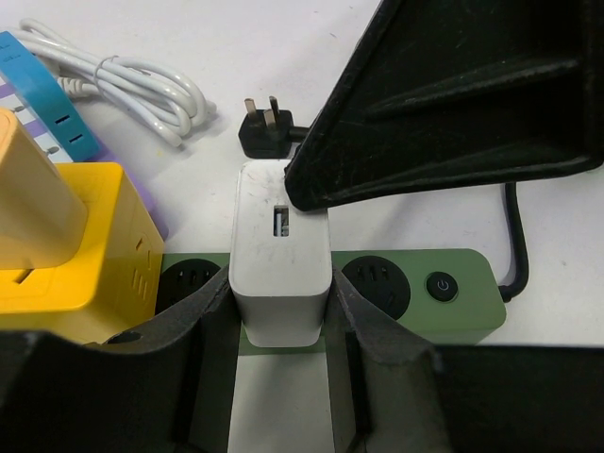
Is the white plug seen at (279, 271) small enough across to fit a 10mm opening?
A: Yes
B: No
B
How long is the white plug seen at (279, 271) please?
A: 74mm
B: 155mm
A
Please give distance of the white plug seen at (279, 271) from the black plug seen at (265, 139).
A: 761mm
B: 1655mm
C: 350mm
D: 161mm
D
